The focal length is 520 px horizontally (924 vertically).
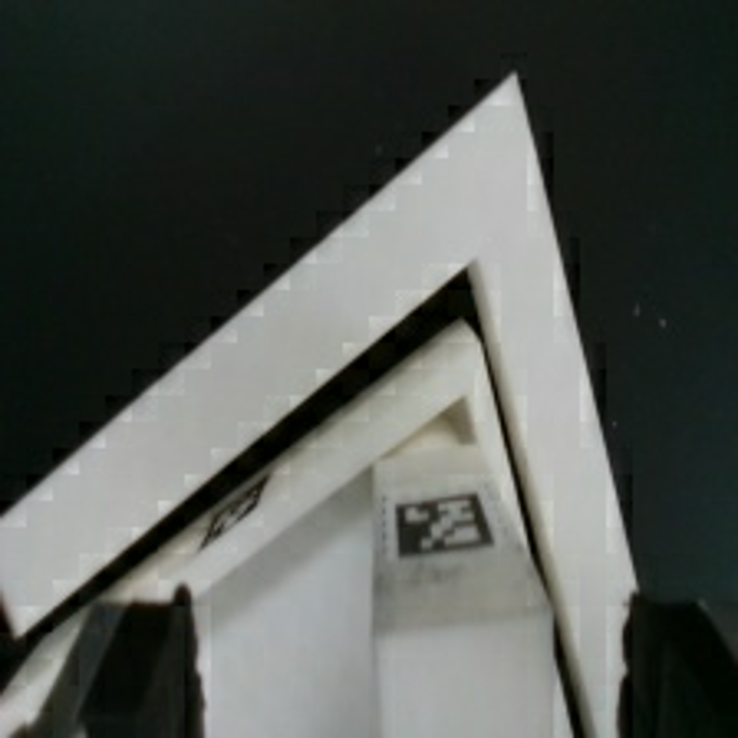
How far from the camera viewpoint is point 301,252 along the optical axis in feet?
0.566

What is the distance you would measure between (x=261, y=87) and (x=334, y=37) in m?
0.025

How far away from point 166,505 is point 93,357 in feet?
0.161

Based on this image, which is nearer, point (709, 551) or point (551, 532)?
point (551, 532)

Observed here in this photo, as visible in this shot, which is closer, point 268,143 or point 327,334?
point 327,334

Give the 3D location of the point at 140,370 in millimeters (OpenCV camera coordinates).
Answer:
(-80, 1, 178)

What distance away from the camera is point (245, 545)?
15.5 centimetres

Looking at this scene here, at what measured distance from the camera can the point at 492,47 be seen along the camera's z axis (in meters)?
0.165

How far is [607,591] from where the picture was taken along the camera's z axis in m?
0.152

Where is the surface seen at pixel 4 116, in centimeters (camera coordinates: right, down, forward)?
(-12.1, -4.5, 17.0)

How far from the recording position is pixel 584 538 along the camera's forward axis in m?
0.151

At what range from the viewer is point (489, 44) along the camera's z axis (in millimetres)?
165

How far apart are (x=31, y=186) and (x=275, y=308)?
9.3 centimetres

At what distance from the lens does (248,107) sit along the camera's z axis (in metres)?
0.168

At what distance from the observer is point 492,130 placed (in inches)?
5.51

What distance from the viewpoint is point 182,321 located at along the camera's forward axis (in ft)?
0.577

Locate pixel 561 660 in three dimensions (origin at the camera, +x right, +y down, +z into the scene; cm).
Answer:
(5.8, 5.2, 16.2)

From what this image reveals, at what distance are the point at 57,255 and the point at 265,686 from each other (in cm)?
10.9

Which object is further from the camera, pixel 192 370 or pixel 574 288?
pixel 574 288

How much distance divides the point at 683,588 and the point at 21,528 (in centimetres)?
21.4

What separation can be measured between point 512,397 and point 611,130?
63 millimetres
